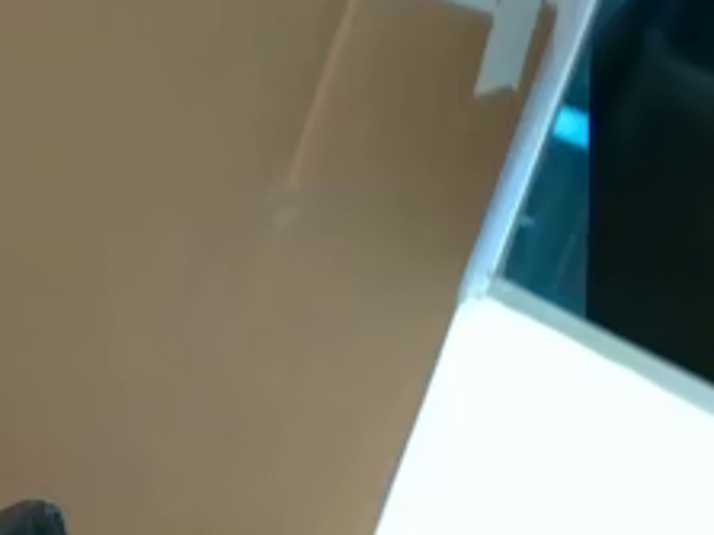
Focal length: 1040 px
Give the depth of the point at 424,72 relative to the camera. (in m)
0.74 meters
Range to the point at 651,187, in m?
0.81 meters
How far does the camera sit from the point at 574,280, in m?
0.85 meters
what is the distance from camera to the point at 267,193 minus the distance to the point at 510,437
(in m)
-0.18 meters
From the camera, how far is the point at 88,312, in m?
0.63 meters
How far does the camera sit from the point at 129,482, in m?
0.71 meters
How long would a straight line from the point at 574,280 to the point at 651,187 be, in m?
0.10 meters
